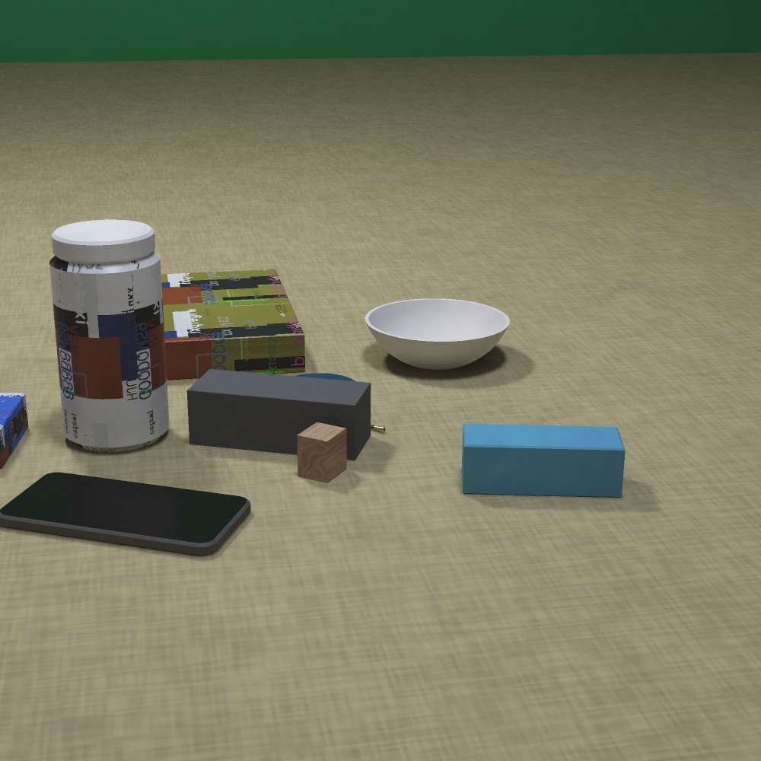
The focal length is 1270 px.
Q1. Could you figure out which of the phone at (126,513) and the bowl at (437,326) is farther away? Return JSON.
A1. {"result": "bowl"}

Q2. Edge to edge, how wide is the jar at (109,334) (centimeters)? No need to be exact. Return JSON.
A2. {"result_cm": 7}

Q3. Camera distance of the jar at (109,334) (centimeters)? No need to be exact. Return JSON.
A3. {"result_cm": 83}

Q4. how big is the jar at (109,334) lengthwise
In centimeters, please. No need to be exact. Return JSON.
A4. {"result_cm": 16}

